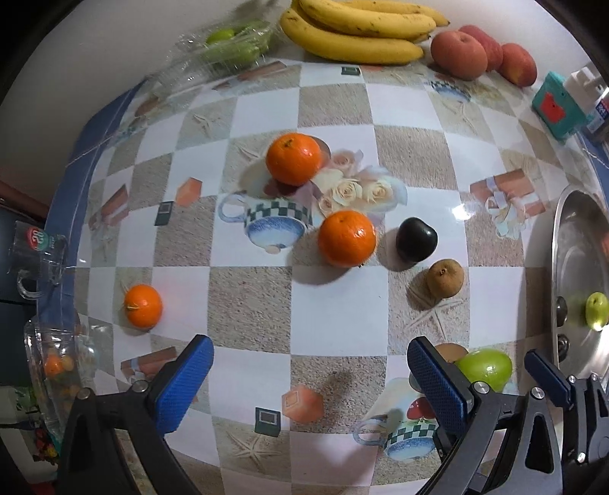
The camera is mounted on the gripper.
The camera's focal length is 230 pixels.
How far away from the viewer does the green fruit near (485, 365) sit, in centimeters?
The green fruit near (485, 365) sits 10.5 centimeters from the camera.
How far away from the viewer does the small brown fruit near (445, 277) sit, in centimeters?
The small brown fruit near (445, 277) sits 12.7 centimeters from the camera.
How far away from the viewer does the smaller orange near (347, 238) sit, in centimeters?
The smaller orange near (347, 238) sits 13.0 centimeters from the camera.
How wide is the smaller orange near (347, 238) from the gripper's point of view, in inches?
The real width of the smaller orange near (347, 238) is roughly 1.4 inches.
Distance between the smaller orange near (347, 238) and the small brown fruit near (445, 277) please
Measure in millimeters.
The smaller orange near (347, 238) and the small brown fruit near (445, 277) sit about 66 millimeters from each other.
